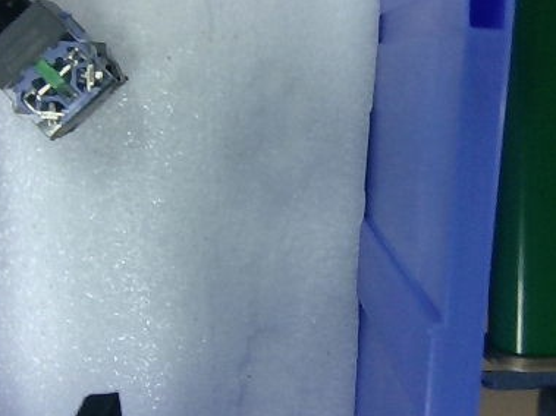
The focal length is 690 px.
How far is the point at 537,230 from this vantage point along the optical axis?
0.882 ft

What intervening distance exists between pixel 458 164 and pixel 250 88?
0.13 meters

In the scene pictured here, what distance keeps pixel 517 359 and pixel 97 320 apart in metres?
0.18

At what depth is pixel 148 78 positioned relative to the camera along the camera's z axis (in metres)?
0.28

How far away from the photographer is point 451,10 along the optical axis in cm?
17.4

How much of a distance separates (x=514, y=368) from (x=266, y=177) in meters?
0.13

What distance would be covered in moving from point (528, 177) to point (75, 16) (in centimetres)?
19.0

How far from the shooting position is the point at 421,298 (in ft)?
0.66

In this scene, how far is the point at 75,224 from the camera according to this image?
29.4cm

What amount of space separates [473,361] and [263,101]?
0.467 ft

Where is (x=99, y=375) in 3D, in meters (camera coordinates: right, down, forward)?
(-0.080, 0.075, 0.311)

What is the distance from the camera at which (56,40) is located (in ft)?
0.81

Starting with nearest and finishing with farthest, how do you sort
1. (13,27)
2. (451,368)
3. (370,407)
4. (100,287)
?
1. (451,368)
2. (13,27)
3. (370,407)
4. (100,287)

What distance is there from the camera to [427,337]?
0.19m

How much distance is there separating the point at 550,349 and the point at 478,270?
12.7 centimetres

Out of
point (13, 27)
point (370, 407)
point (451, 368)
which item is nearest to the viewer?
point (451, 368)

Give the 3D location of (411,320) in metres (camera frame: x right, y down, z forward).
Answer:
(0.040, 0.033, 0.208)

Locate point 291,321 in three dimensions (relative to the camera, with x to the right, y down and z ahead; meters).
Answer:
(0.006, 0.050, 0.305)

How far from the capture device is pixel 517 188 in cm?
26.6

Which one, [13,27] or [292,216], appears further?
[292,216]

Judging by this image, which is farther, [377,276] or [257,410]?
[257,410]

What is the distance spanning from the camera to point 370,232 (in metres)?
0.28

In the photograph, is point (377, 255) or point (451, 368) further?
point (377, 255)
